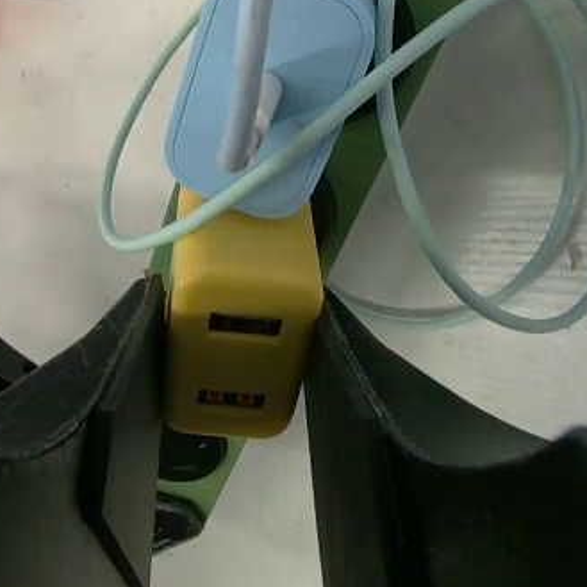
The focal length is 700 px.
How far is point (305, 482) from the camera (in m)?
0.281
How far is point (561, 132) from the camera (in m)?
0.176
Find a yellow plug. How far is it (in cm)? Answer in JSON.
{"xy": [248, 295], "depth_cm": 12.1}
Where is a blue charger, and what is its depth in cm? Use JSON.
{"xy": [323, 25], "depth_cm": 11.6}
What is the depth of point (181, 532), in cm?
23.3
